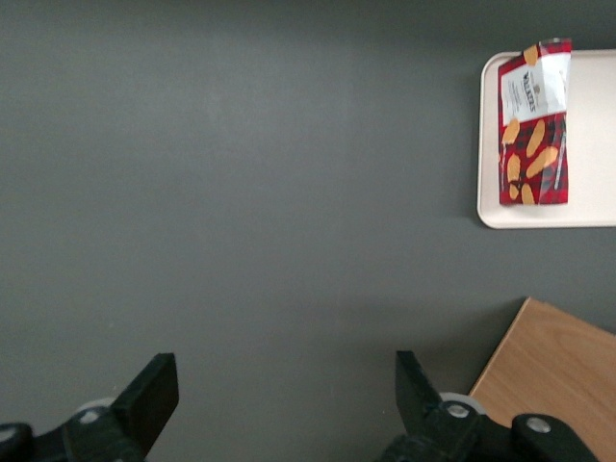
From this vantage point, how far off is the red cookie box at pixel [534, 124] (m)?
0.51 m

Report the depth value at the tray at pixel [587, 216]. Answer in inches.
23 in

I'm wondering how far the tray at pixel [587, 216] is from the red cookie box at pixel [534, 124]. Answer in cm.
20 cm

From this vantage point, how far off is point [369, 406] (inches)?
25 in

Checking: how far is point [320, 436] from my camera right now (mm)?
646 mm

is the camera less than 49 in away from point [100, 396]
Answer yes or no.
yes

